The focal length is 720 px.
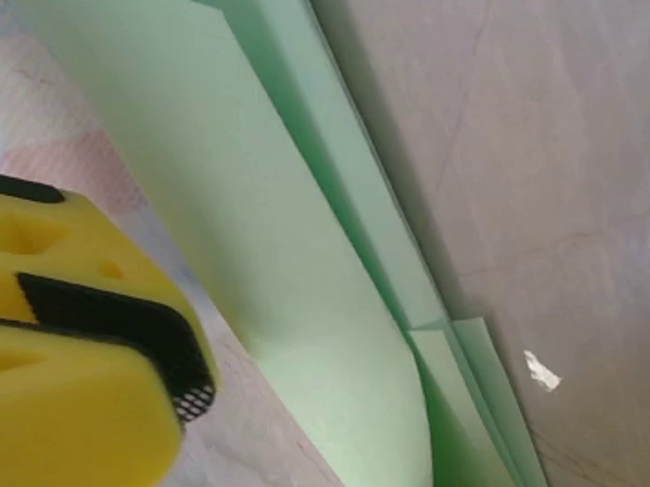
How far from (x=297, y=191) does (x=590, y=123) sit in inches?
1.57

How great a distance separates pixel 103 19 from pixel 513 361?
6.9cm

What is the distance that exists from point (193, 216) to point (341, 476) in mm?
43

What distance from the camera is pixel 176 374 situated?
9.4 cm

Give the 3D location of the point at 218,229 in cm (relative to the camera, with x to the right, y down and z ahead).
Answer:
(-1.4, -0.2, 10.2)

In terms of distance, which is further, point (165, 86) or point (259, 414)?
point (259, 414)

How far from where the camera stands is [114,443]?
3.12 inches

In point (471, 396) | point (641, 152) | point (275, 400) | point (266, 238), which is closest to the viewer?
point (641, 152)

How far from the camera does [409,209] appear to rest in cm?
7.5

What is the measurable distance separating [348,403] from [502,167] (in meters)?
0.044

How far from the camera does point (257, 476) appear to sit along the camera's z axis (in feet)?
0.485

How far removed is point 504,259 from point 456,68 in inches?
0.69

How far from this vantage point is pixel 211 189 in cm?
9.9

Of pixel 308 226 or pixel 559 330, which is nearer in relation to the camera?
pixel 559 330

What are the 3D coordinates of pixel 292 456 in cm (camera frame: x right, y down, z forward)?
(-0.6, 3.8, 12.8)

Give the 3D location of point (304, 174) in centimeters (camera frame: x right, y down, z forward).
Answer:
(-0.2, -0.8, 8.3)

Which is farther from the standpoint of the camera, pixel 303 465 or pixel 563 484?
pixel 303 465

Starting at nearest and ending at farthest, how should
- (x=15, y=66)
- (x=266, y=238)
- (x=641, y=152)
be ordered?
(x=641, y=152) → (x=266, y=238) → (x=15, y=66)

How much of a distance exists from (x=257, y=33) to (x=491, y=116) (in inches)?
1.30

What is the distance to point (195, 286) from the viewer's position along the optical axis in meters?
0.138

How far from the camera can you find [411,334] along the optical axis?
0.078 metres

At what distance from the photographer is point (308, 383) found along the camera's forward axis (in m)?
0.101

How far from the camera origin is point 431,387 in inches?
3.10
